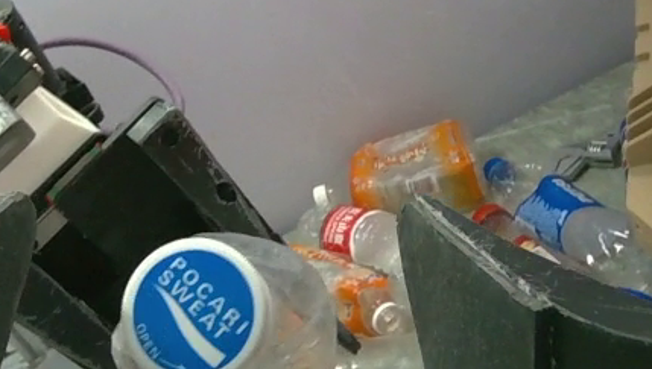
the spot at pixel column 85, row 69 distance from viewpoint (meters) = 0.728
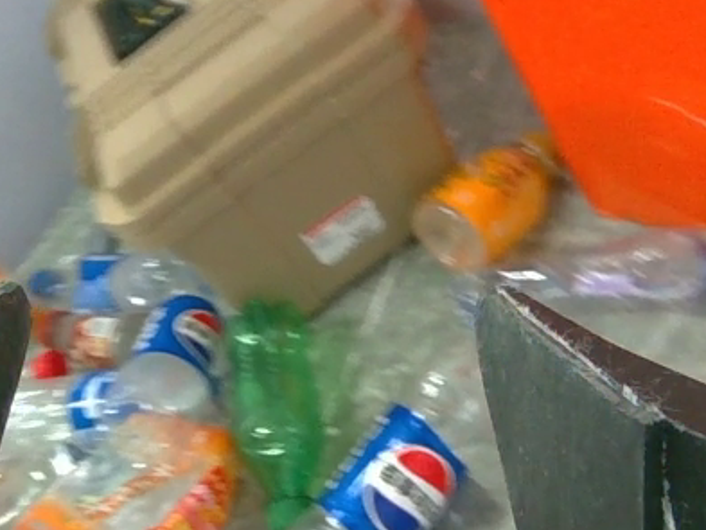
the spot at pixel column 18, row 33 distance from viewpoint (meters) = 0.893
